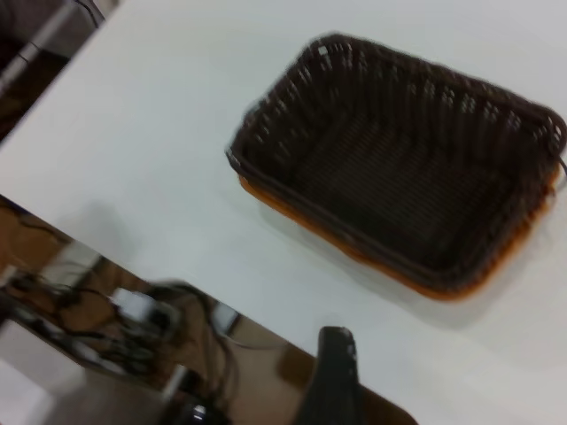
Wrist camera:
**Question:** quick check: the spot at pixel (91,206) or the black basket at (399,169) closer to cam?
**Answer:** black basket at (399,169)

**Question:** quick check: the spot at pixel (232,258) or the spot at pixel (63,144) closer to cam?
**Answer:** spot at pixel (232,258)

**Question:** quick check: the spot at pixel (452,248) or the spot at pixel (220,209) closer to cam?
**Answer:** spot at pixel (452,248)

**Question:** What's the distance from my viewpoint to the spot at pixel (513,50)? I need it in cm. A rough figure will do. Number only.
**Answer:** 70

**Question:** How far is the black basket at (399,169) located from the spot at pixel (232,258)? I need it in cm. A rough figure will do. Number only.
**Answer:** 24

